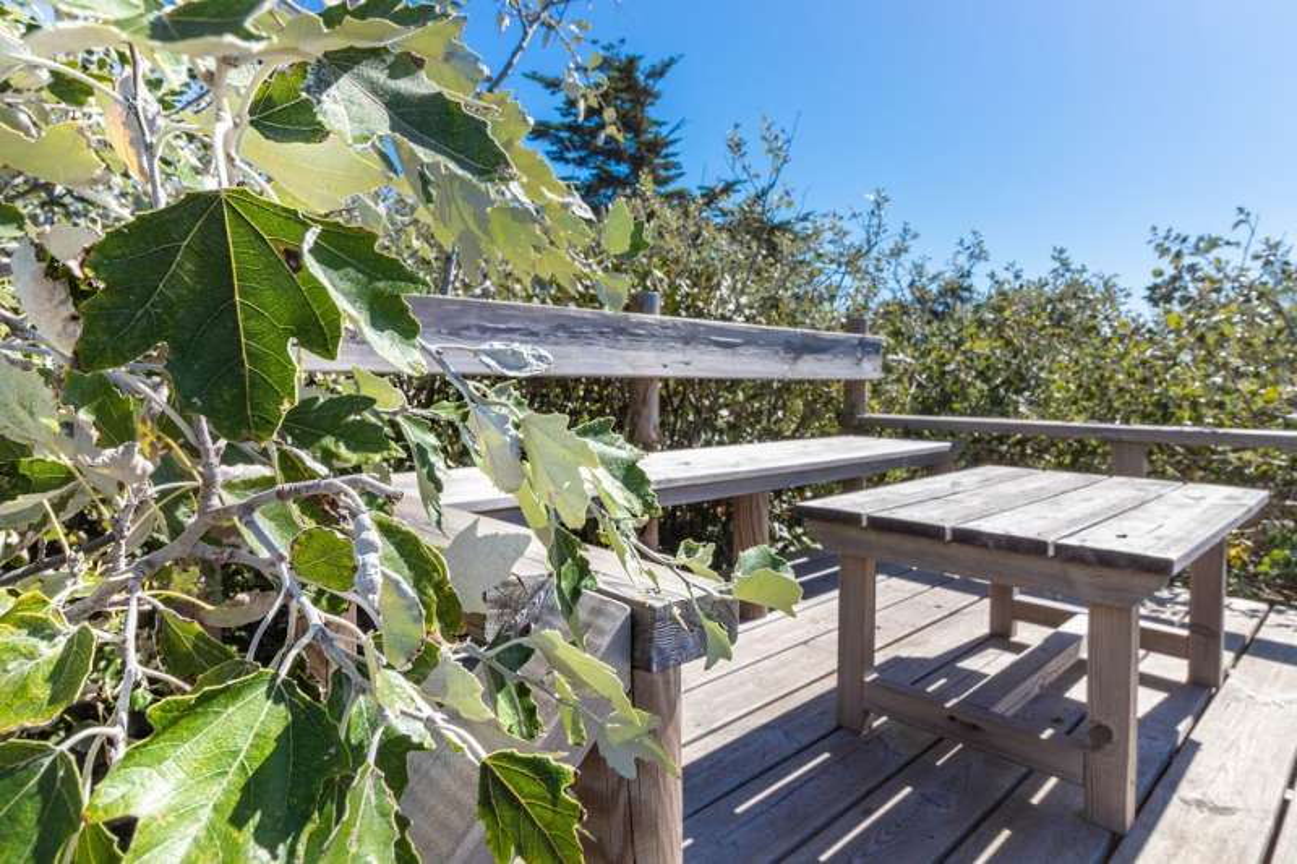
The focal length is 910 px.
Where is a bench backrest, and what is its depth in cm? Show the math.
Location: (628, 346)
Edges: (307, 360), (881, 355)
Size in the image = sqrt((881 - 307)**2 + (360 - 355)**2) = 574 px
Actual size ~ 118.4 cm
Distance from the camera = focal length * actual size / size in the image = 910 * 118.4 / 574 = 187.7 cm
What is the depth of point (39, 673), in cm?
43.2
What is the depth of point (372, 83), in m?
0.433
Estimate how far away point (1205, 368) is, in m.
2.603
